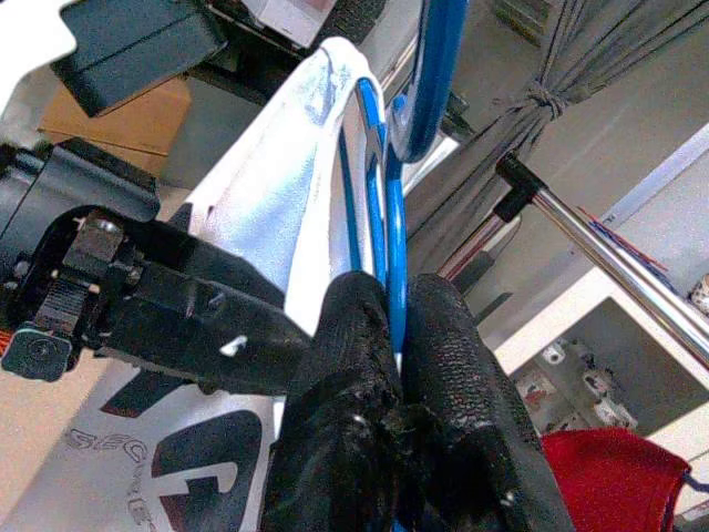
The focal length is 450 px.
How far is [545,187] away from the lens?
1.809ft

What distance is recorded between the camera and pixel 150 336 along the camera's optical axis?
126mm

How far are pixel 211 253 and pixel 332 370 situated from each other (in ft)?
0.354

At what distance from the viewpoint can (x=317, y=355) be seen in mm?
67

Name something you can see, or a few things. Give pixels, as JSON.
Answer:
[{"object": "blue hanger", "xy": [382, 212]}]

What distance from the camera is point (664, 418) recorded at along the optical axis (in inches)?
33.30

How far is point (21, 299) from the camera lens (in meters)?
0.119

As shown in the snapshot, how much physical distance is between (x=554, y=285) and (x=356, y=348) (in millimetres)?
1059

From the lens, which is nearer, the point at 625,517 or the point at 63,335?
the point at 63,335

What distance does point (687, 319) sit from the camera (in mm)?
384

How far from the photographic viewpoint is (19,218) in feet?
0.372

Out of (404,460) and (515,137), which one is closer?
(404,460)

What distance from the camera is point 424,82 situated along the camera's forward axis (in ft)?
0.203

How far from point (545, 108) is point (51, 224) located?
1.295 m

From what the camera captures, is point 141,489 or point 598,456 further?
point 598,456

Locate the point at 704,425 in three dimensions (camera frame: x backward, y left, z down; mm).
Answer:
(-799, -627, 294)

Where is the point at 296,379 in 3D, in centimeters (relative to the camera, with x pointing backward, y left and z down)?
(-6.6, 0.8, 1.8)

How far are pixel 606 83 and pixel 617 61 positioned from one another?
52 millimetres
